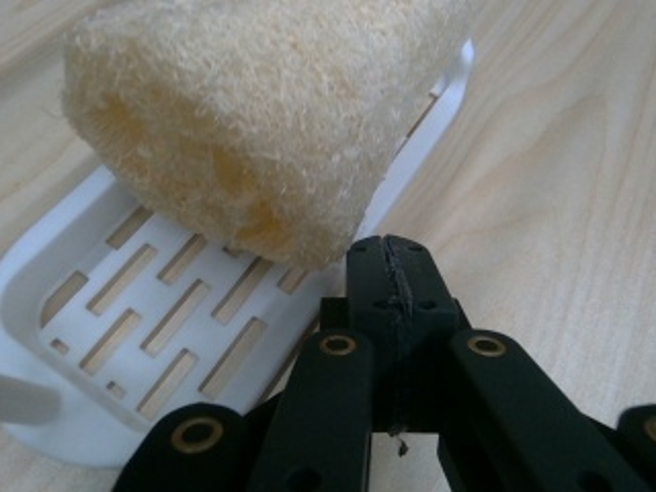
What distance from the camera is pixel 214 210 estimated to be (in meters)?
0.095

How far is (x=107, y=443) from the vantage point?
0.296 feet

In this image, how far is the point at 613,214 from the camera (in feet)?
0.454

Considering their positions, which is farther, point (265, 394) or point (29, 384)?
point (265, 394)

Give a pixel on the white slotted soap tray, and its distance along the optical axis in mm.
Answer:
(64, 308), 115 mm

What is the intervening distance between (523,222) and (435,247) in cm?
3.1

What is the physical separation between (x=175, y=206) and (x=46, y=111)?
0.076 meters

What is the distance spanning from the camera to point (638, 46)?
0.172 meters

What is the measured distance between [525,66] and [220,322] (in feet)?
0.468

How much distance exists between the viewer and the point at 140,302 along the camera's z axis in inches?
4.56

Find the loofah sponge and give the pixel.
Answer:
(259, 113)

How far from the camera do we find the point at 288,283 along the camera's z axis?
120mm

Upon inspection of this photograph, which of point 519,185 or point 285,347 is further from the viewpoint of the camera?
point 519,185

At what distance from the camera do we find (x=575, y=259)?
13.1 cm

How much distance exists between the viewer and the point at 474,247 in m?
0.130

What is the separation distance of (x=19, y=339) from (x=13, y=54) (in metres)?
0.105

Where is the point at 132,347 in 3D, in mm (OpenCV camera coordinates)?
(-48, 25, 111)

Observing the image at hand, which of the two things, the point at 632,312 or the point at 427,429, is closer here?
the point at 427,429

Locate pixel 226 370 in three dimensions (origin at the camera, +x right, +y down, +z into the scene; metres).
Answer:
(-0.025, 0.030, 0.110)
